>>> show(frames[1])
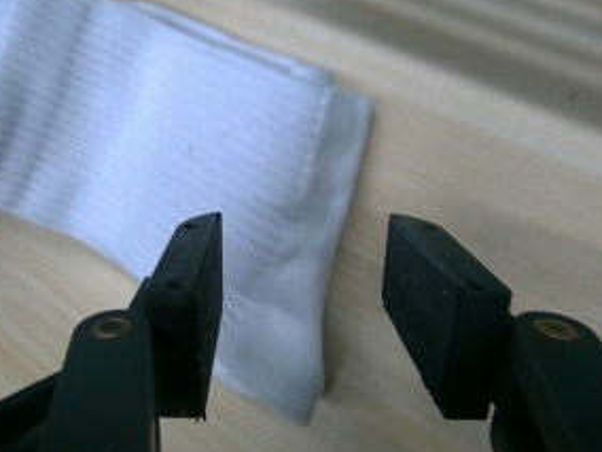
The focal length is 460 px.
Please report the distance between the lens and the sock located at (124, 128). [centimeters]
15.0cm
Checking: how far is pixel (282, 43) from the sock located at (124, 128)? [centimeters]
5.9cm
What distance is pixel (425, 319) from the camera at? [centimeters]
8.4cm
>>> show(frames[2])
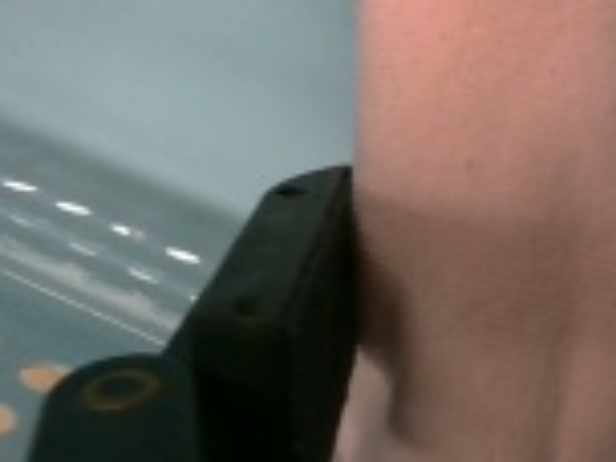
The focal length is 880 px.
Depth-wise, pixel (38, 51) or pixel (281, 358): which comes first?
pixel (281, 358)
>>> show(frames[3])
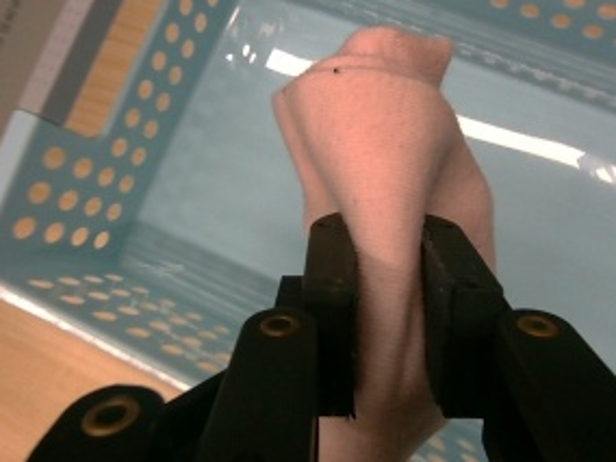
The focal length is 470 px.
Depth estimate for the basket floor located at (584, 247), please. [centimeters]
21.7cm
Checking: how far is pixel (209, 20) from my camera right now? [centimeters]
24.7cm
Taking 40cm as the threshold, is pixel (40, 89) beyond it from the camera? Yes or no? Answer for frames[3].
no
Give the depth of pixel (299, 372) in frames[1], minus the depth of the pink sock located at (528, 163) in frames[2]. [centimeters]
6.1cm
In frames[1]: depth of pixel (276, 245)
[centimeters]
14.2cm
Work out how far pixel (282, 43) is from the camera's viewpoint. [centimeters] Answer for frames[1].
14.6cm
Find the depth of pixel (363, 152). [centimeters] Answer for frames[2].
8.2cm
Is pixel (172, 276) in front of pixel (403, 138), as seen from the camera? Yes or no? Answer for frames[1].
yes
